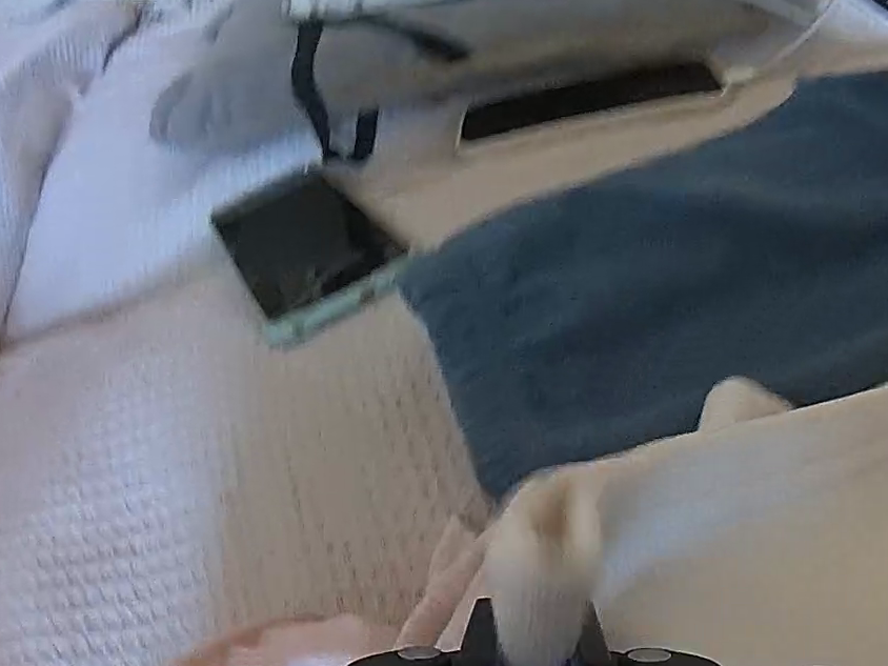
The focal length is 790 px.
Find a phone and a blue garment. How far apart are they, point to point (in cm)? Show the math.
Phone: at (309, 253), depth ≈ 37.1 cm
Blue garment: at (806, 253), depth ≈ 26.4 cm
Difference in the image plane ≈ 20.9 cm
Depth difference = 37.1 - 26.4 = 10.7 cm
Distance = √(difference in the image plane² + depth difference²) = √(20.9² + 10.7²) = 23.5 cm
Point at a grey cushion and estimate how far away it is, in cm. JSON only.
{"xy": [602, 20], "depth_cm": 39.7}
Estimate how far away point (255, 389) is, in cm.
32.7
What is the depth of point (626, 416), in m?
0.244
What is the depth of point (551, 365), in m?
0.253
